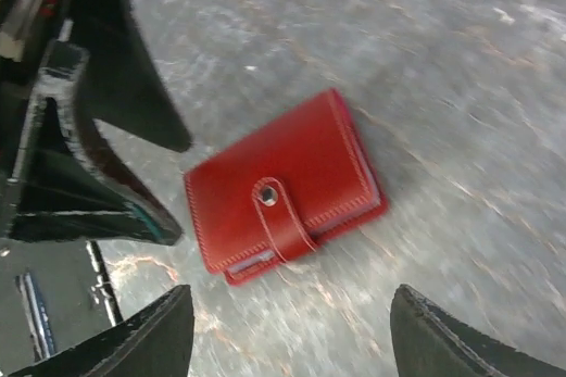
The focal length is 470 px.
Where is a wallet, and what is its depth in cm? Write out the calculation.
Pixel: (284, 190)
Edges: (197, 238), (362, 147)
Size in the image = sqrt((362 - 197)**2 + (238 - 147)**2) = 188 px
Actual size ~ 10.6 cm
Distance from the camera = focal length * actual size / size in the image = 470 * 10.6 / 188 = 26.5 cm
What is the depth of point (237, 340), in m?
0.269
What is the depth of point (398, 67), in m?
0.257
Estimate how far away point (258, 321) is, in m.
0.266
